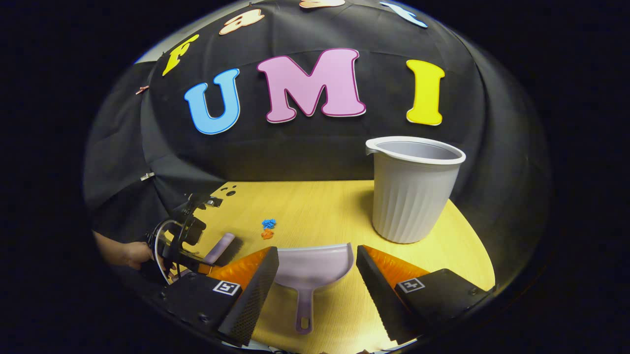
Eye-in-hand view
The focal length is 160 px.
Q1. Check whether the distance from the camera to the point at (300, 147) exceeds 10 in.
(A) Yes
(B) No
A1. (A) Yes

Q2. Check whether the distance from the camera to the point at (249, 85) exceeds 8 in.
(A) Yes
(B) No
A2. (A) Yes

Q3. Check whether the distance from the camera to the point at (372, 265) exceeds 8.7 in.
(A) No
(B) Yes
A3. (A) No

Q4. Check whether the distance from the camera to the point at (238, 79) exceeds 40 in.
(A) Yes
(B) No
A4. (B) No

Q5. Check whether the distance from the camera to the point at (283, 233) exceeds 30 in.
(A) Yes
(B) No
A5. (B) No

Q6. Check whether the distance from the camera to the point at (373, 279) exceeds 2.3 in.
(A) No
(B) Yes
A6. (B) Yes

